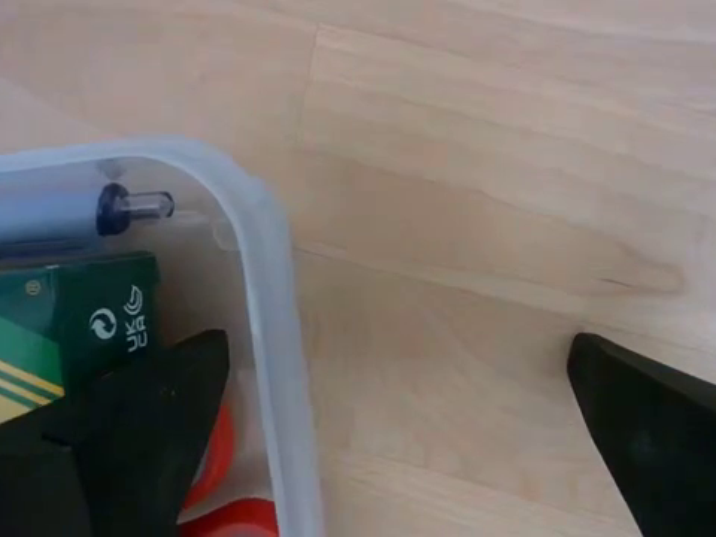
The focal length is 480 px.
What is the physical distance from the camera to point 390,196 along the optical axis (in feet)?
0.32

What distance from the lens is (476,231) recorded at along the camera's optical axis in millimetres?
98

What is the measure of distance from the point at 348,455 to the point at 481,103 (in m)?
0.08

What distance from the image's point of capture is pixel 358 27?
0.300 feet

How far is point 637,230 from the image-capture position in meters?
0.10

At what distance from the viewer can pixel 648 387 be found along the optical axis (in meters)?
0.08

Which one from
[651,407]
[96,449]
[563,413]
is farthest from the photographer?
[563,413]

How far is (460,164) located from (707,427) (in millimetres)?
60

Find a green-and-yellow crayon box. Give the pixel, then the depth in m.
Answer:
[11,343], 0.066 m

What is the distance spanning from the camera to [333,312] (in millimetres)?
105

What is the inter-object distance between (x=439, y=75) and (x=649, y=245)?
0.05 meters

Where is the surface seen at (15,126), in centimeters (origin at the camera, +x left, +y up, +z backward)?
(7.3, 3.0, -10.2)

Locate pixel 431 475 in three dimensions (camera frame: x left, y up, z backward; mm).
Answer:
(-17, -49, -113)

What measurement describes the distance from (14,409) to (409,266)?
2.81 inches

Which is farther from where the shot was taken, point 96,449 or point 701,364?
point 701,364

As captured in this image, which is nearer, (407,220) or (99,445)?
(99,445)

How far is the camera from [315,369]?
10.9 cm

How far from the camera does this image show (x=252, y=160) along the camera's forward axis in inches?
3.90
